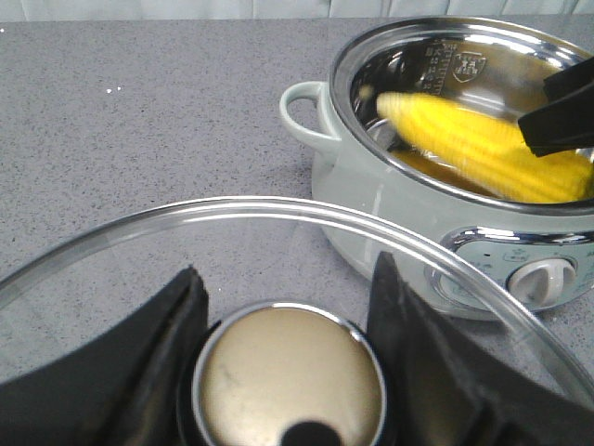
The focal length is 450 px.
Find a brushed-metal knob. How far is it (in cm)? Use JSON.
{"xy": [290, 377], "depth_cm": 9.3}
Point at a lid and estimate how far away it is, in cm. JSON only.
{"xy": [278, 279], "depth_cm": 37.0}
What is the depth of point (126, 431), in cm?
7.1
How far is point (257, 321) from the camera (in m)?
0.103
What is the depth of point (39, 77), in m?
0.558
